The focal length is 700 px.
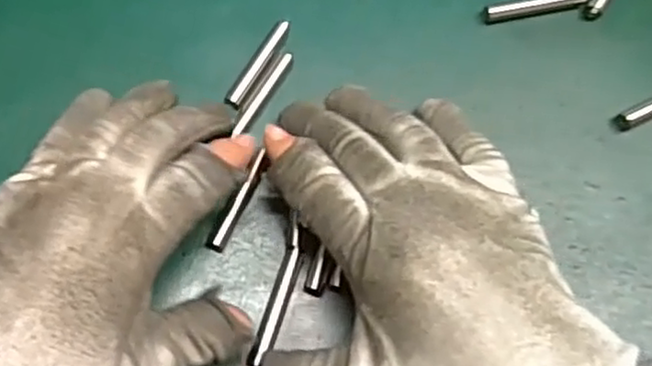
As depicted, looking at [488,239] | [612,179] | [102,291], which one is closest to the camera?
[102,291]

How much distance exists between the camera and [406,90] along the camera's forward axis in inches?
13.01

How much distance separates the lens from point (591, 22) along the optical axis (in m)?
0.354

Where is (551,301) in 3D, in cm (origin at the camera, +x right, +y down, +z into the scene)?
(7.1, 3.7, 25.7)

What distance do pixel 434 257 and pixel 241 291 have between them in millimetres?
83

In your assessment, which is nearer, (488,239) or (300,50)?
(488,239)

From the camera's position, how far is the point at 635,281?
31.6 centimetres

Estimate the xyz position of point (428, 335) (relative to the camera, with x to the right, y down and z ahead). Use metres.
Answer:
(0.030, 0.048, 0.244)

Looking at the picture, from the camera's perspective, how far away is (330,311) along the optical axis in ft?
0.958

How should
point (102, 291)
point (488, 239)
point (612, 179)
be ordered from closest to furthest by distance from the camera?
point (102, 291)
point (488, 239)
point (612, 179)

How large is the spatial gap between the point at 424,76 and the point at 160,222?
148mm

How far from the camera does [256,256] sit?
296mm

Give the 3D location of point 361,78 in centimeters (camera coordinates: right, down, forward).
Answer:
(1.5, -4.9, 33.1)

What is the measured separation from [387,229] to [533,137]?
0.345ft

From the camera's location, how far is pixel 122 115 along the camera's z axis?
0.283 metres

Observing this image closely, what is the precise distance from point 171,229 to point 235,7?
0.129 metres

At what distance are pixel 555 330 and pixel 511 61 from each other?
0.464ft

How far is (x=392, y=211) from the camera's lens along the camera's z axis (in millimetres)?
259

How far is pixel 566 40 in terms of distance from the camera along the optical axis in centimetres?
35.1

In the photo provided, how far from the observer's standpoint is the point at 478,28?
34.5cm

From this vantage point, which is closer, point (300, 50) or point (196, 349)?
point (196, 349)

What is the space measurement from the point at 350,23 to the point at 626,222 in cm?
14.3

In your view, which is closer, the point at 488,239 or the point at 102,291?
the point at 102,291
